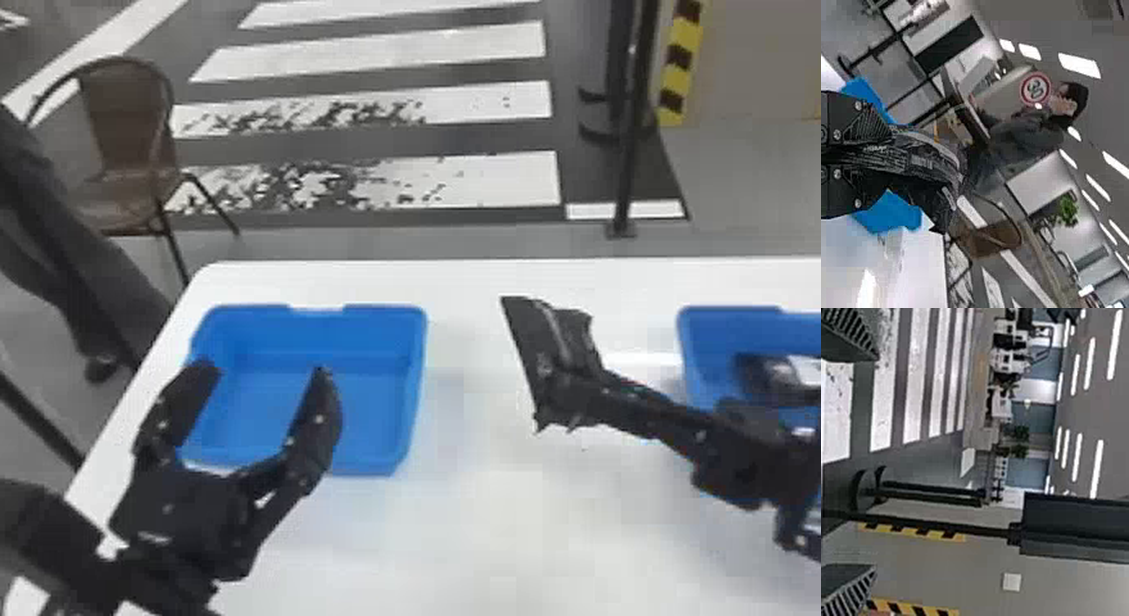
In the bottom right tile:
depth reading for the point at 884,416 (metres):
2.9
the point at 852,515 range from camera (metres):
1.8
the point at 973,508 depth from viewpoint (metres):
3.0
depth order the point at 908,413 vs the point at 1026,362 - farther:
point at 1026,362
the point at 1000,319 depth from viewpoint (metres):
8.7
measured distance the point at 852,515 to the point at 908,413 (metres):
1.8
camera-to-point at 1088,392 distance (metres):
8.2
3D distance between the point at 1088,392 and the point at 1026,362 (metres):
2.5
